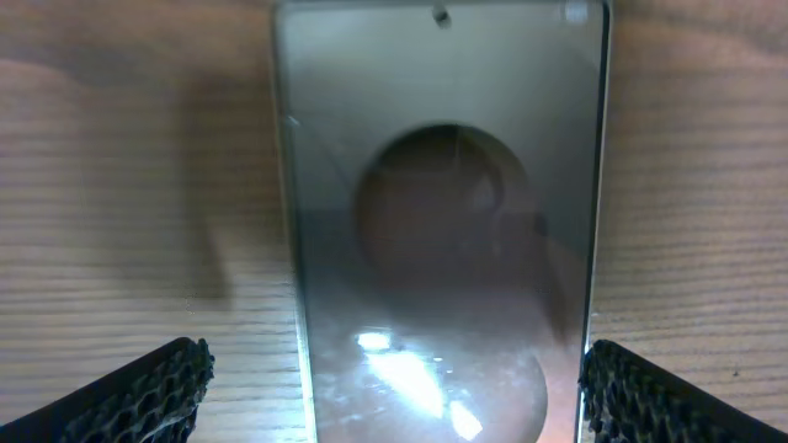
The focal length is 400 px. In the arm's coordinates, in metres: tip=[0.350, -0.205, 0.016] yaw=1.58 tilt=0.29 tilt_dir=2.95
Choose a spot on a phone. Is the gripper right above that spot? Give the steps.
Phone: pixel (445, 246)
Where the gripper would land: (389, 327)
Error right in the picture ≈ 0.015 m
Error up in the picture ≈ 0.024 m
Picture right, in the arm's axes = (cos(yaw), sin(yaw)) = (cos(1.58), sin(1.58)) = (-0.009, 1.000)
Picture up, in the arm's axes = (-sin(yaw), cos(yaw)) = (-1.000, -0.009)
Move = error right × picture right + error up × picture up = 0.015 × (-0.009, 1.000) + 0.024 × (-1.000, -0.009) = (-0.024, 0.015) m
New position = tip + move = (0.350, -0.205) + (-0.024, 0.015) = (0.326, -0.190) m
Distance to move = √((-0.024)² + 0.015²) = 0.028 m
Lined up (within 0.02 m)? 0.028 ≥ 0.02, so no
